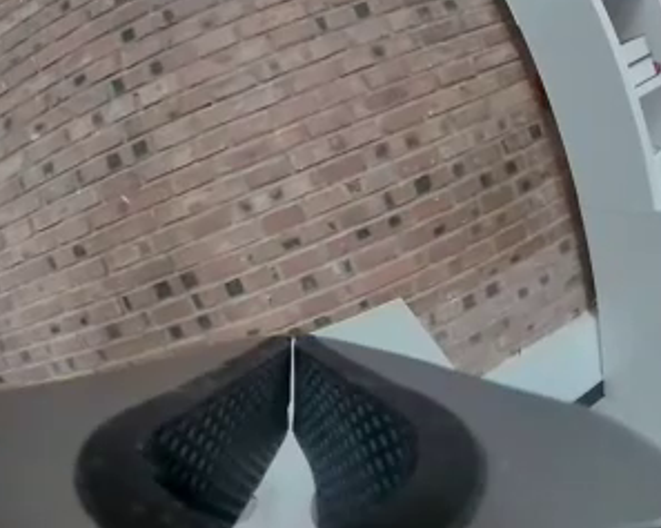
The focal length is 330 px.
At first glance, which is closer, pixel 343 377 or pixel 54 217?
pixel 343 377

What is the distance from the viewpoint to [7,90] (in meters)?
0.62

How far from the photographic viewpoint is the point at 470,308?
941 millimetres

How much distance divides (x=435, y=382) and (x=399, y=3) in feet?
3.06

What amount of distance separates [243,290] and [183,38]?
2.159 feet

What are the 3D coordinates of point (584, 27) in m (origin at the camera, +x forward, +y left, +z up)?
(0.523, -0.574, 0.469)

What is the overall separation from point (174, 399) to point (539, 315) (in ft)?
3.76

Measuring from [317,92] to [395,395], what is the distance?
31.08 inches

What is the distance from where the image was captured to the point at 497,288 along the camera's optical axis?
0.94 metres

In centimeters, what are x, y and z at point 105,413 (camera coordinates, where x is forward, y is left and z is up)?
(6.3, 4.6, -3.4)

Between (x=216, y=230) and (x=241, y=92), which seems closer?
(x=241, y=92)

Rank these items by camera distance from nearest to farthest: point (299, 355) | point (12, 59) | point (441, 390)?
point (441, 390)
point (299, 355)
point (12, 59)

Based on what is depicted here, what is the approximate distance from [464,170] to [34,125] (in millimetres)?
1180

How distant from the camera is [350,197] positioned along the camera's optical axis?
2.669 feet

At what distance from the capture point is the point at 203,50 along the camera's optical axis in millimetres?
670

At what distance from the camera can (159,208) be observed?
76.5 centimetres

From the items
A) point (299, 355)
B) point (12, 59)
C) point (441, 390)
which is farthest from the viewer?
point (12, 59)

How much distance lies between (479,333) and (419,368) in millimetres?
980

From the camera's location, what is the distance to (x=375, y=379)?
87 mm

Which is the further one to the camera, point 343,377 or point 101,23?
point 101,23

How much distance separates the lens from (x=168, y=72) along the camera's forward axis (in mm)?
675

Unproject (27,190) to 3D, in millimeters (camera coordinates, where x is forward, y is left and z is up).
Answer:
(709, 834, 155)

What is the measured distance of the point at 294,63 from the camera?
2.323ft
